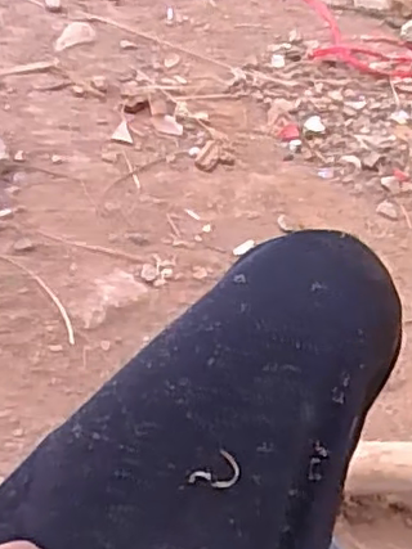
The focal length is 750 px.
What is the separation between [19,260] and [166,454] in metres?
0.724

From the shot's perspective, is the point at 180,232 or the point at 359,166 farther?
the point at 359,166

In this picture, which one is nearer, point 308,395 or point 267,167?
point 308,395

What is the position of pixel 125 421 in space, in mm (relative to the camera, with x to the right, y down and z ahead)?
(-39, 70, 382)

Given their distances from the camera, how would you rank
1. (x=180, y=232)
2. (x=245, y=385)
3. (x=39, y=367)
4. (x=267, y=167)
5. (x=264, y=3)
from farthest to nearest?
(x=264, y=3)
(x=267, y=167)
(x=180, y=232)
(x=39, y=367)
(x=245, y=385)

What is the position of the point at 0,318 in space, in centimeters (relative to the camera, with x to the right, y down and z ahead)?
(-26.0, 5.3, 98.7)

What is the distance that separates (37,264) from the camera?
104.7 centimetres

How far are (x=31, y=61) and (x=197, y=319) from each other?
111.6 centimetres

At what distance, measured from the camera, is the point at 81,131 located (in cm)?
125.0

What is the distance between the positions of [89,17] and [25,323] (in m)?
0.817

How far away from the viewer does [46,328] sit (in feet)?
3.192

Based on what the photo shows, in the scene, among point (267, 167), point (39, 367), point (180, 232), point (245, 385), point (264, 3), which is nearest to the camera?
point (245, 385)

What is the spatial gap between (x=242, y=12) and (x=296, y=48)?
7.47 inches

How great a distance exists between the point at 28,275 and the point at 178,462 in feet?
2.315

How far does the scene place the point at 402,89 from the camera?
1.436 m

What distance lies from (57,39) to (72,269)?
60.7cm

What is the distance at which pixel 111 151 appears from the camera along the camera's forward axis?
1.223 meters

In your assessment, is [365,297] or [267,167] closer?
[365,297]

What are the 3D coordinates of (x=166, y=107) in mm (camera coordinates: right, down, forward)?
(-70, -296, 1313)

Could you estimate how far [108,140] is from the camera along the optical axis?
1.244m

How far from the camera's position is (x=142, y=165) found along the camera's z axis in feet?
3.970

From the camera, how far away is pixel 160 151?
1.233 meters

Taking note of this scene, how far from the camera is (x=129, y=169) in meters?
1.203
